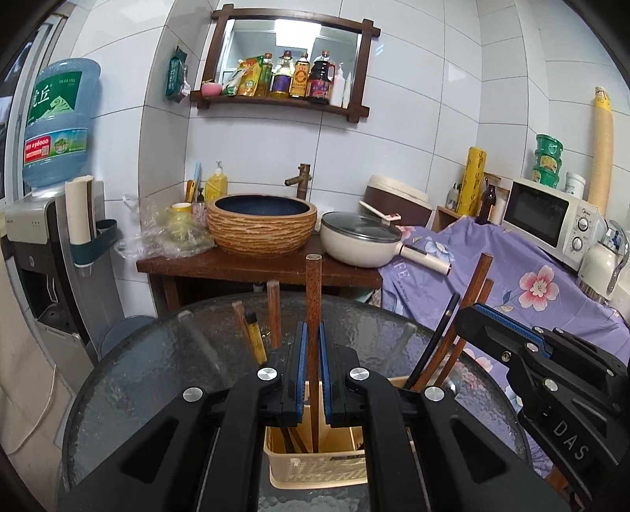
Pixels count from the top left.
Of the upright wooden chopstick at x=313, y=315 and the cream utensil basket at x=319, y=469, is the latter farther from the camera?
yes
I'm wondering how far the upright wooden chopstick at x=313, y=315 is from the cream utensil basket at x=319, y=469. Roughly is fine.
15 cm
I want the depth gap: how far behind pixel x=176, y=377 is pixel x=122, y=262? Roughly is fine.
35 cm
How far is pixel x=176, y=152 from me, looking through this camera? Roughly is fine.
80 cm
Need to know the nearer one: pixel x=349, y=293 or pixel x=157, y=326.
pixel x=157, y=326
